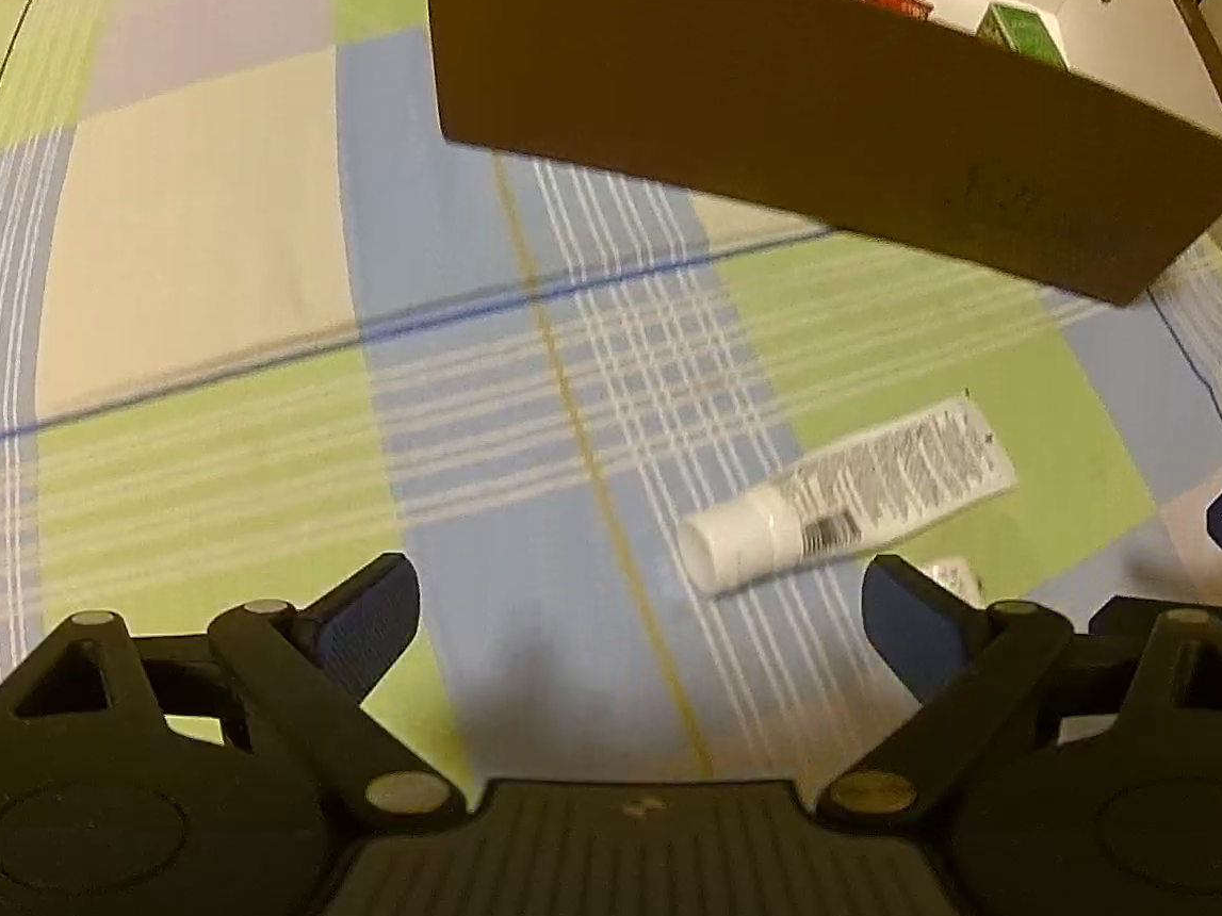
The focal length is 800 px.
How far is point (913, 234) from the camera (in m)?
0.33
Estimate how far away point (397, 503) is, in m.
0.26
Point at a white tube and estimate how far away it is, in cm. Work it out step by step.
Position in the image: (865, 492)
Edges: (818, 451), (863, 550)
Size in the image = sqrt((863 - 818)^2 + (550 - 451)^2) = 109 px
True size ≈ 3.8 cm
Depth = focal length * true size / size in the image = 800 * 3.8 / 109 = 27.9 cm
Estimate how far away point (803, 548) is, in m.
0.25
